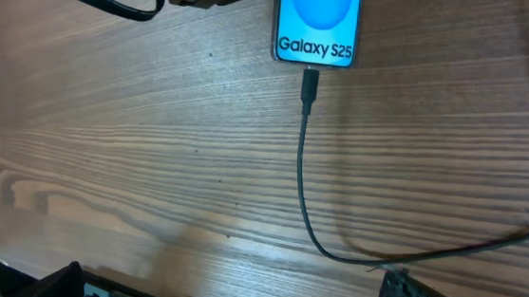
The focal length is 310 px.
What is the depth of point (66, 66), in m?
0.44
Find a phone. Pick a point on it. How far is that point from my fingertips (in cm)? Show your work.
Where the fingertips would meet: pixel (231, 283), depth: about 9.5 cm
Phone: pixel (314, 23), depth: about 21.9 cm
Forward = object depth - fingertip depth = 21.9 - 9.5 = 12.4 cm
Right of the fingertips: about 5.9 cm
Down from the fingertips: about -14.0 cm
Total distance = sqrt(forward^2 + right^2 + down^2) = sqrt(12.4^2 + 5.9^2 + (-14.0)^2) = 19.6 cm
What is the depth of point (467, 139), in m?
0.21
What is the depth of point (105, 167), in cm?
42.9
